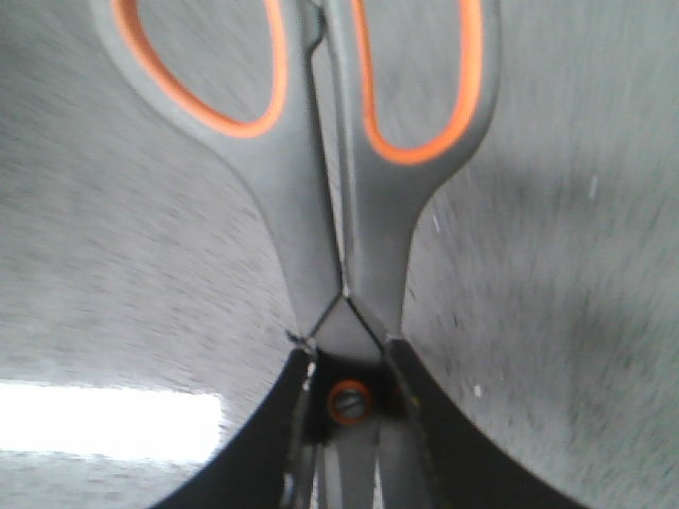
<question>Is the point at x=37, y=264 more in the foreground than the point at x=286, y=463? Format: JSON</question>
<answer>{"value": false}</answer>
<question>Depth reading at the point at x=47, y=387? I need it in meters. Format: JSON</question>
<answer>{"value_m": 0.249}</answer>
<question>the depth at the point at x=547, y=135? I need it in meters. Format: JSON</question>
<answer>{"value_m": 0.284}</answer>
